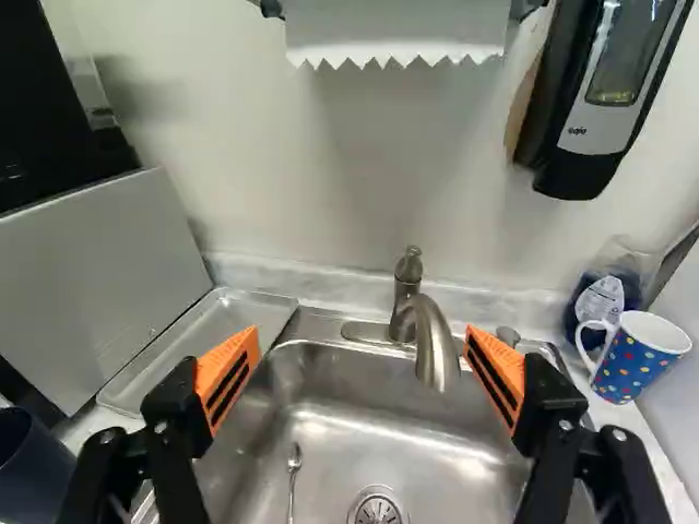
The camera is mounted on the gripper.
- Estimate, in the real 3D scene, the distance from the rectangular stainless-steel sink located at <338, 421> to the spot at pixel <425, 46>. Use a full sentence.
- Measured in 3D, the distance from the rectangular stainless-steel sink located at <338, 421> to the spot at pixel <425, 46> is 67.2 cm.
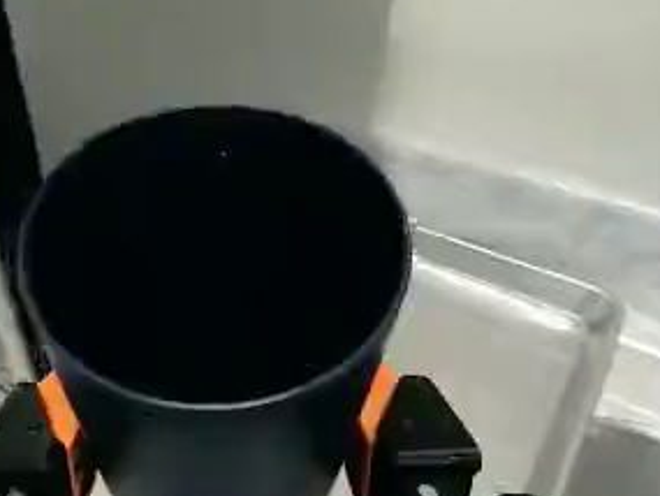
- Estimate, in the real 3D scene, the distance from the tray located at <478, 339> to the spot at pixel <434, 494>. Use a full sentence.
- Measured in 3D, the distance from the tray located at <478, 339> to the spot at pixel <434, 494> is 36.5 cm.
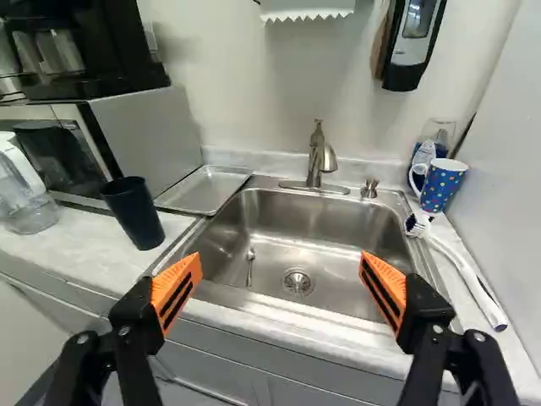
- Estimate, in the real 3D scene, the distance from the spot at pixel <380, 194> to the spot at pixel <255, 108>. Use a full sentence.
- Measured in 3D, the distance from the spot at pixel <380, 194> to the spot at pixel <255, 108> is 55.0 cm.
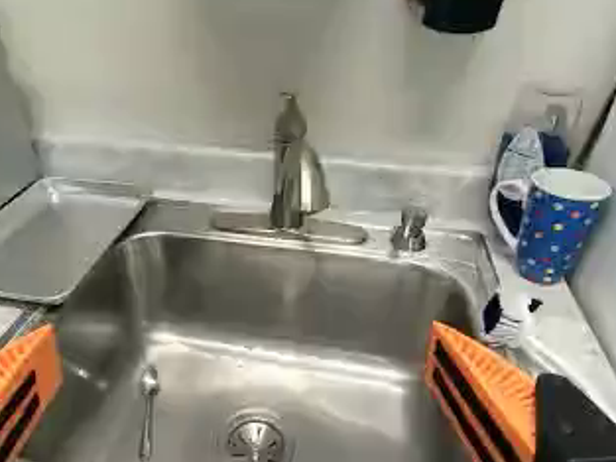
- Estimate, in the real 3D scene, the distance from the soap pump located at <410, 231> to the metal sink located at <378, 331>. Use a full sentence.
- Measured in 3D, the distance from the soap pump located at <410, 231> to the metal sink located at <378, 331> is 17.2 cm.
